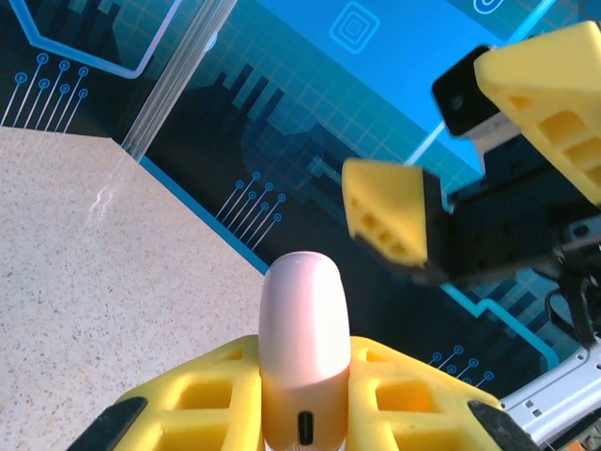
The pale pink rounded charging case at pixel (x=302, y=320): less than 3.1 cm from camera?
no
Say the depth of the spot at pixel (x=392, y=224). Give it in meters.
0.180 m
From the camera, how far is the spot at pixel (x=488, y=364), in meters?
0.696 m
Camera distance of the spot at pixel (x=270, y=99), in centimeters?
74.7 cm
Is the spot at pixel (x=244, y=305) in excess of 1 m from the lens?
no
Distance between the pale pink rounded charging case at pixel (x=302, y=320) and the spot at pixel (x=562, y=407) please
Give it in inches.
17.8 in
